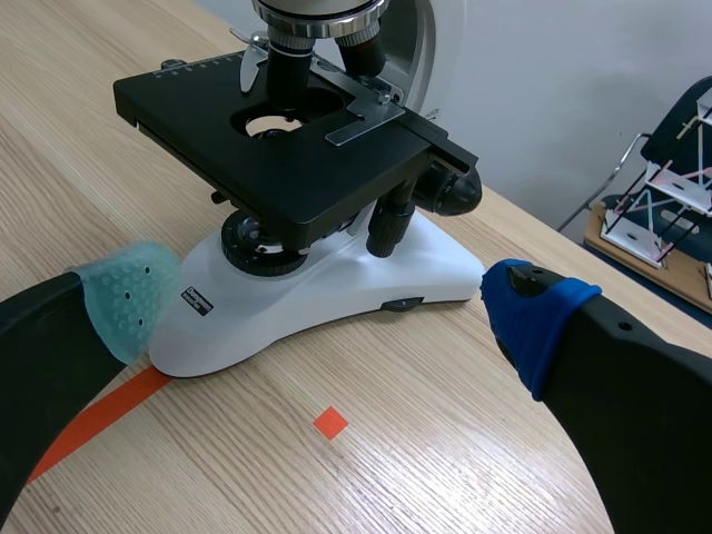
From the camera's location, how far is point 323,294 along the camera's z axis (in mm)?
333

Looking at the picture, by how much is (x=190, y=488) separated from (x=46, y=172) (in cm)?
33.8

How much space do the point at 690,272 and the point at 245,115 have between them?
4.155 ft

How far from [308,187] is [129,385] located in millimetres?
211

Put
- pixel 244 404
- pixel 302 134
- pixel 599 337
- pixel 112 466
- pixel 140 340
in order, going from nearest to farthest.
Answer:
pixel 599 337 → pixel 140 340 → pixel 302 134 → pixel 112 466 → pixel 244 404

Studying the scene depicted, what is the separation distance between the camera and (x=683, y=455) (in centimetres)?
6.4

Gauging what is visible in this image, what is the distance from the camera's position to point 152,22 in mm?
676

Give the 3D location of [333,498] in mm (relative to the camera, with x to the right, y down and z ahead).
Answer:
(-20, 157, 290)

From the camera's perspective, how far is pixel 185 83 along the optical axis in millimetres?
237

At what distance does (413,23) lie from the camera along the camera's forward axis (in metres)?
0.277

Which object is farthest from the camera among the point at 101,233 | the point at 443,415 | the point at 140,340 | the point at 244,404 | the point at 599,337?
the point at 101,233

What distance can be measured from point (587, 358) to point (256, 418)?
27.5 cm

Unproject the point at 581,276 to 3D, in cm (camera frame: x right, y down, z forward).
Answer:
(26.3, 1.4, 52.3)

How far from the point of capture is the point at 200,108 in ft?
0.742

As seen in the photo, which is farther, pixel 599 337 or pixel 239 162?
pixel 239 162

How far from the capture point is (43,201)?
0.394 m

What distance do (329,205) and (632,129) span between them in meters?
1.356

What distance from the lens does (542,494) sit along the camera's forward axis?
0.328 m

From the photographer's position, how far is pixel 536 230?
0.562 meters

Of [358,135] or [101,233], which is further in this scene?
[101,233]

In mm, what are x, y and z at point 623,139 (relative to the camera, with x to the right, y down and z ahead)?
(765, -368, 1265)

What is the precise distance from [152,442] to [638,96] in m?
1.403

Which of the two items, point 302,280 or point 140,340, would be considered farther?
point 302,280
